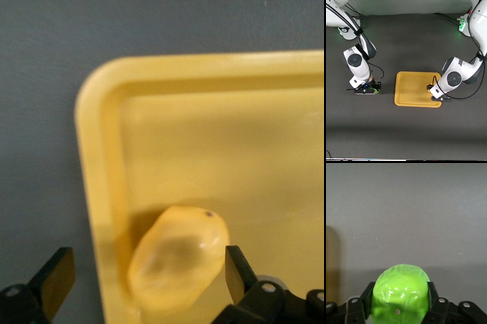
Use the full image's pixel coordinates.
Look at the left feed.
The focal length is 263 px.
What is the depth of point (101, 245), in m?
0.195
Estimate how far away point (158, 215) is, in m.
0.221
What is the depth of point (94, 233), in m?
0.192
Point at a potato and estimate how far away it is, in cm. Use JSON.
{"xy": [179, 256], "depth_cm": 17.8}
